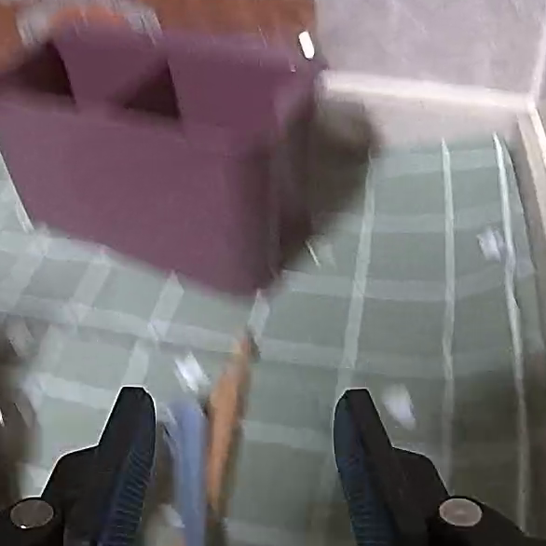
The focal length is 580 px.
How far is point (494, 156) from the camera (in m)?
0.335
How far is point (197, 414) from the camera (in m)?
0.254
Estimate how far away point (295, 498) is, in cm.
22.3
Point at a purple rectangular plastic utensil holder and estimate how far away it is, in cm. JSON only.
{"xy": [165, 150], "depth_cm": 24.8}
